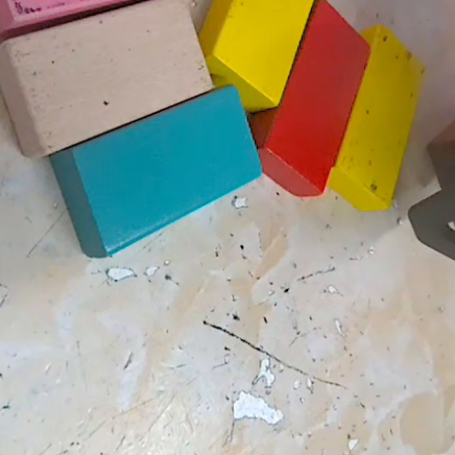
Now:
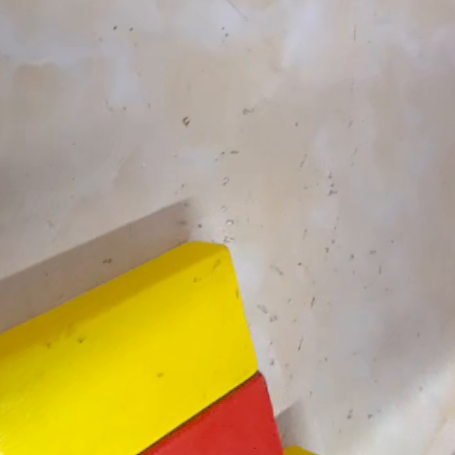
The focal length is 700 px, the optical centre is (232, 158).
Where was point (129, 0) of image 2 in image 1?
out of view
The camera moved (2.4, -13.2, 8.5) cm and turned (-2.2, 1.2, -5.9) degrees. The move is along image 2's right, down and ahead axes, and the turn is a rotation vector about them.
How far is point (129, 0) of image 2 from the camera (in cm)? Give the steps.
In image 1: out of view, so can't triangulate
Estimated depth ≈ 15.9 cm
